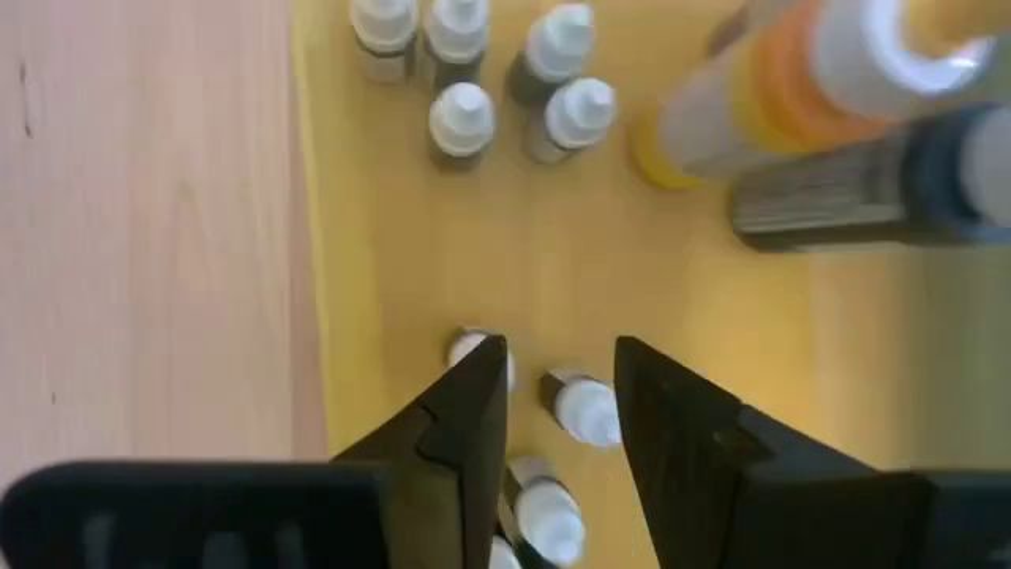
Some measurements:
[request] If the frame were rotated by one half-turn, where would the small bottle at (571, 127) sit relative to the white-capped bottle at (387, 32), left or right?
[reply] left
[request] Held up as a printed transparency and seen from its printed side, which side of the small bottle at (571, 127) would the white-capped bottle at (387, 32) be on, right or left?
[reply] left
